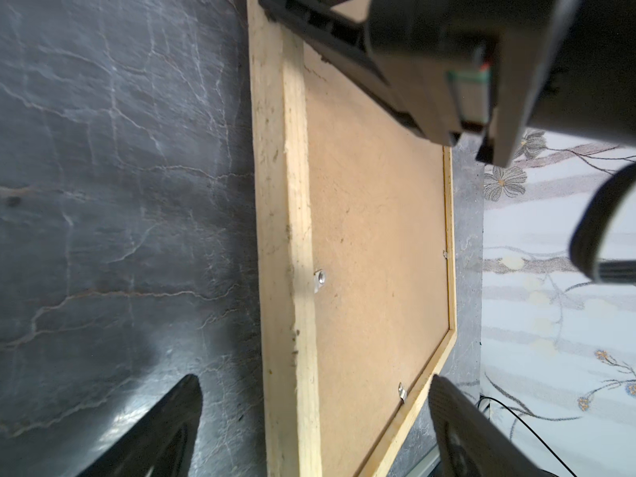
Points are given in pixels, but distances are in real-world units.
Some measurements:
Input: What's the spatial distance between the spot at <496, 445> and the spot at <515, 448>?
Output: 0.4 centimetres
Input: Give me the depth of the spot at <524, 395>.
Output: 61.0 centimetres
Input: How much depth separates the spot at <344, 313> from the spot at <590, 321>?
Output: 40.5 centimetres
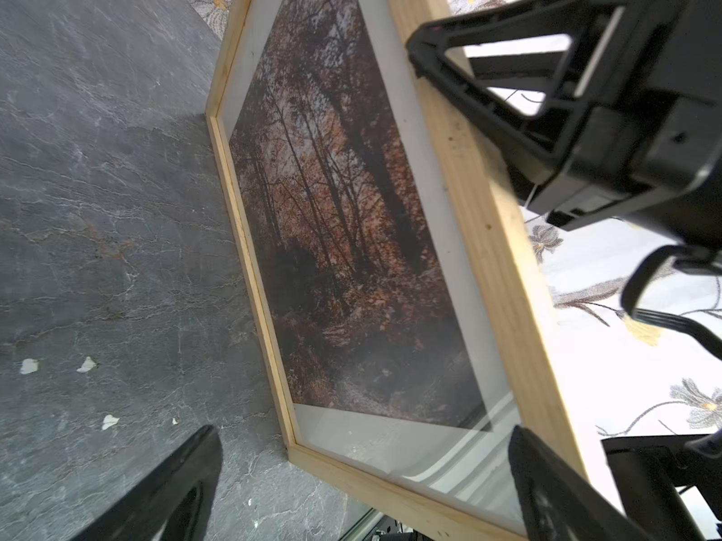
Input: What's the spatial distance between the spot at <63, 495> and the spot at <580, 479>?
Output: 27.6 centimetres
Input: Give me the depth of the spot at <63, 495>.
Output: 19.1 centimetres
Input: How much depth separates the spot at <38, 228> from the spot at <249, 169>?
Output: 11.8 centimetres
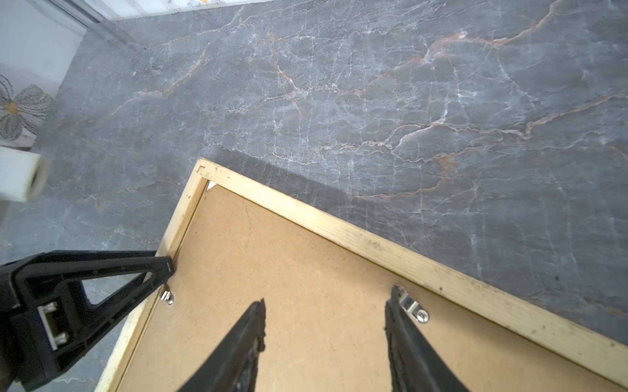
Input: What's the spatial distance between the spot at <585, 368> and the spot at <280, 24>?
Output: 32.0 centimetres
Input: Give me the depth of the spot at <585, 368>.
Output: 9.9 centimetres
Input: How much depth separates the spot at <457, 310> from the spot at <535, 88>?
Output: 2.1 centimetres
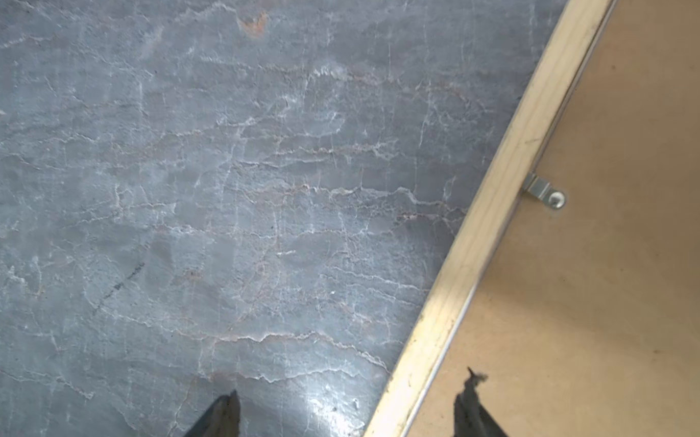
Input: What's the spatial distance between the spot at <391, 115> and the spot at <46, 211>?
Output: 25.3 centimetres
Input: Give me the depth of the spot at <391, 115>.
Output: 18.3 centimetres
